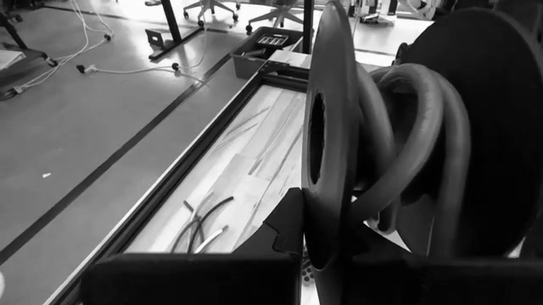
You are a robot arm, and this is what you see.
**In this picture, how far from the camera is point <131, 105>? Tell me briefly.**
Close to 208 centimetres.

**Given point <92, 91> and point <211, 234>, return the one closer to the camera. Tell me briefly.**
The nearer one is point <211, 234>.

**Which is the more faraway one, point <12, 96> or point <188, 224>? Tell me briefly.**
Point <12, 96> is more distant.

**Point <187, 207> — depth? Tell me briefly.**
Maybe 43 centimetres.

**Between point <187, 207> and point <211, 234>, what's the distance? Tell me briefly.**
The distance is about 6 centimetres.

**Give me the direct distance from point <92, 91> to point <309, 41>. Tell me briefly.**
About 182 centimetres, straight-line.

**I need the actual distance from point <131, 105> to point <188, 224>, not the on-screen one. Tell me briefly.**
About 200 centimetres, straight-line.

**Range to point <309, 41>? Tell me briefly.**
Somewhere near 217 centimetres.

